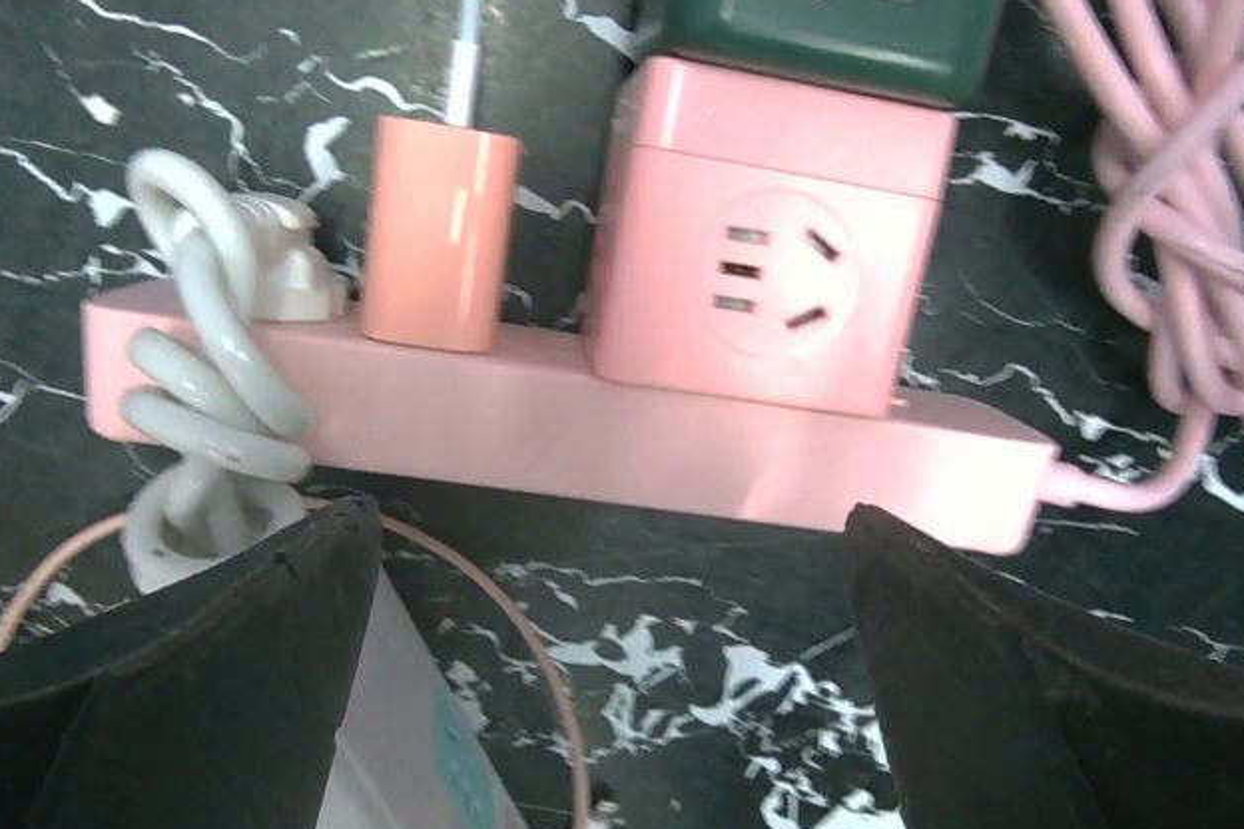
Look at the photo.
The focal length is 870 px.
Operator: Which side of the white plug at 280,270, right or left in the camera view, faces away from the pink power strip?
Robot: left
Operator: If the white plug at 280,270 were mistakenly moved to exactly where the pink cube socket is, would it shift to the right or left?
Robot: right
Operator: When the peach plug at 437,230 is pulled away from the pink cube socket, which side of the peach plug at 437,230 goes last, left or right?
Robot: right
